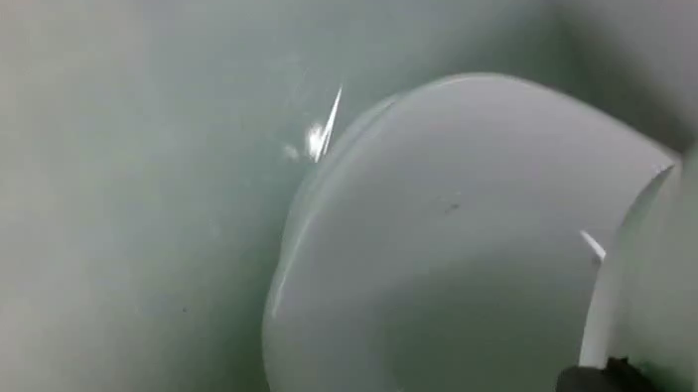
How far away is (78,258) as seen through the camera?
0.979 feet

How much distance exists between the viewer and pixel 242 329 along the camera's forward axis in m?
0.295

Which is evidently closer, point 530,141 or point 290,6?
point 530,141

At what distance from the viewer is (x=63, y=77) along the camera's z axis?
31.3 centimetres

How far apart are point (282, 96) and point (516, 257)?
10.8 centimetres

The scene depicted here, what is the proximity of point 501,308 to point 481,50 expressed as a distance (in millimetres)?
107

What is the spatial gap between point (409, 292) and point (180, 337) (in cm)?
8.8

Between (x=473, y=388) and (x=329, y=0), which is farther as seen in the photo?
(x=329, y=0)

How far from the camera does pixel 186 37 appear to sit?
31.8 cm

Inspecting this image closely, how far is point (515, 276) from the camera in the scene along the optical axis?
0.822ft

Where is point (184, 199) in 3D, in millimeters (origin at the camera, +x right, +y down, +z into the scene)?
(-56, 1, 304)

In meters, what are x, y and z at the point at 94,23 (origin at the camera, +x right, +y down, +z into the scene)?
(-0.091, -0.062, 0.319)

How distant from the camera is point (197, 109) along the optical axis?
12.29 inches

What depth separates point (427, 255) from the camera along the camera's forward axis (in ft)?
0.813

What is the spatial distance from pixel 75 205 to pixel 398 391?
0.132m

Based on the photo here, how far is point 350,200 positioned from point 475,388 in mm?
62

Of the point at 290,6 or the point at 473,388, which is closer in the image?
the point at 473,388

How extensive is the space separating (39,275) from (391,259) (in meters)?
0.126

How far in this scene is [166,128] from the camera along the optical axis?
12.22 inches

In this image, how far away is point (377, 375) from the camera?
244 millimetres

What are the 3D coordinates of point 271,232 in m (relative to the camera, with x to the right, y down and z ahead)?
(-0.026, 0.012, 0.301)
